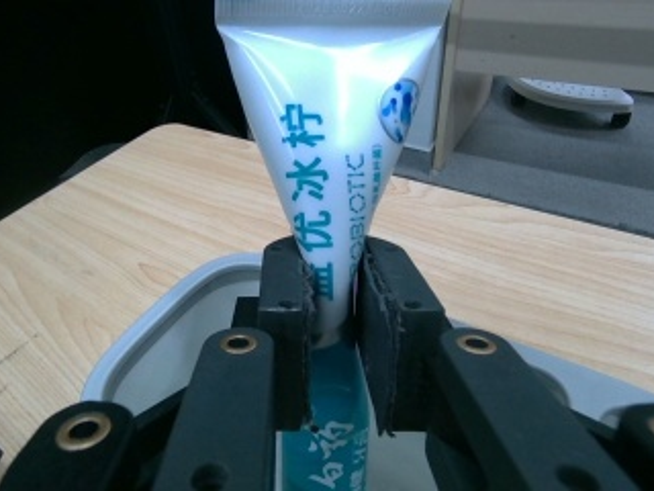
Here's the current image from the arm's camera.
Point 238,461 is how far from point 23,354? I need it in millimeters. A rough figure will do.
The straight-line distance between point 23,354 and point 238,461 is 279 millimeters.
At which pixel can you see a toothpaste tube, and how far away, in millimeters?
330,144, 81 millimeters
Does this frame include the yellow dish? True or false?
False.
